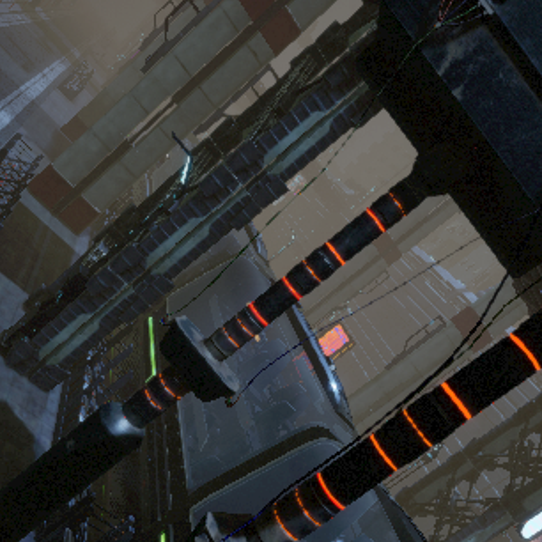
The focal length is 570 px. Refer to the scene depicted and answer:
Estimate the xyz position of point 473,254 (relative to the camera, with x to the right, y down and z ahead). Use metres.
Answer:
(25.86, -1.71, 72.58)

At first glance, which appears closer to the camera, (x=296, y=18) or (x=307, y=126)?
(x=307, y=126)

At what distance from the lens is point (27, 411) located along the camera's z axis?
1111 centimetres

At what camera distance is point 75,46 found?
58.0 meters

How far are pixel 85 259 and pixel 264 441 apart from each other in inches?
230

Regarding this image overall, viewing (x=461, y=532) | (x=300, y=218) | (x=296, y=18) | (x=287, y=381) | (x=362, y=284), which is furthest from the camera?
(x=300, y=218)

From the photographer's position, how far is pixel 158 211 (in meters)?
11.8

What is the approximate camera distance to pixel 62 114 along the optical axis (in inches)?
1304

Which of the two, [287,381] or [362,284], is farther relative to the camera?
[362,284]

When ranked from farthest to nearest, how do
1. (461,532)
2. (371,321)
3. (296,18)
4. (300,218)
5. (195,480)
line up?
(300,218)
(371,321)
(296,18)
(461,532)
(195,480)

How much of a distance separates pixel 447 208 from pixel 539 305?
20.7m

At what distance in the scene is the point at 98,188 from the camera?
2045cm

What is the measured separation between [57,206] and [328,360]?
12565mm

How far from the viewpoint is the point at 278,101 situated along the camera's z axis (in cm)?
1241

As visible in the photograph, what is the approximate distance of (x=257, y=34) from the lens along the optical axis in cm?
1972

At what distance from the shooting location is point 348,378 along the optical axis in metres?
47.8

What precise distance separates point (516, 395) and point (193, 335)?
35.3m

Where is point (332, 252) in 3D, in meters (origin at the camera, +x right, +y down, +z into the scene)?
(0.56, -0.13, 5.24)

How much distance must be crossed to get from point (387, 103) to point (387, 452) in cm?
373

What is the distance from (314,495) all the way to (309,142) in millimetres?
8892

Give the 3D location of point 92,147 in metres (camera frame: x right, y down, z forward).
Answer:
(-5.82, -3.85, 19.95)

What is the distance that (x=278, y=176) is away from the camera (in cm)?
1137

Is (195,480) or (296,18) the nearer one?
(195,480)
